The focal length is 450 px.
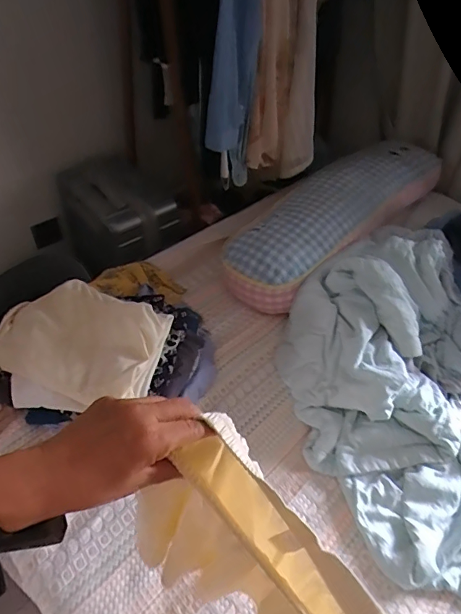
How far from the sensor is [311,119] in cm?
123.2

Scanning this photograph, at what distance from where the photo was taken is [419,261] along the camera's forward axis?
3.245 feet

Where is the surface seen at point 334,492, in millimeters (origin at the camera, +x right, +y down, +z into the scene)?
(186, 332, 805)

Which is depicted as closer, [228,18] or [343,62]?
[228,18]

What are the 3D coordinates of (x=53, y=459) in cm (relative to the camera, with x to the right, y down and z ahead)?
(-12.0, 10.3, 30.4)

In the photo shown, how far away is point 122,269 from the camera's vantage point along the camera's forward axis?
43.55 inches

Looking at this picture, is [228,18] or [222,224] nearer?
[228,18]

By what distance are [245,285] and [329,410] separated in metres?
0.348

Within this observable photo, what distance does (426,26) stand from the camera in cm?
128.6

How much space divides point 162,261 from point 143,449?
0.902 m

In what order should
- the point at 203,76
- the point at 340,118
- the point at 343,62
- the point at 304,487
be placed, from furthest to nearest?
1. the point at 340,118
2. the point at 343,62
3. the point at 203,76
4. the point at 304,487

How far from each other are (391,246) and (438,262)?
0.353ft

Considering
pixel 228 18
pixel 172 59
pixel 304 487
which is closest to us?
pixel 304 487

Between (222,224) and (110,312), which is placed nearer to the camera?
(110,312)

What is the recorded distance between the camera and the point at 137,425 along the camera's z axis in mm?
311

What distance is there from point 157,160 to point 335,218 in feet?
2.103

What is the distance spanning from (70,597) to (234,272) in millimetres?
689

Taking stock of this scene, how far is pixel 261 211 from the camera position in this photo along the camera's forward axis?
48.37 inches

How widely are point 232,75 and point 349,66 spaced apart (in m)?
0.642

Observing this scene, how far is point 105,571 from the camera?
716 mm

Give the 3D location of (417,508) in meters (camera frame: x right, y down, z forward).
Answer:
(0.325, 0.349, 0.780)

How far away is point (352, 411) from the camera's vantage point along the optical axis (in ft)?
2.882

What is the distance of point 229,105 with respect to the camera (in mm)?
1058
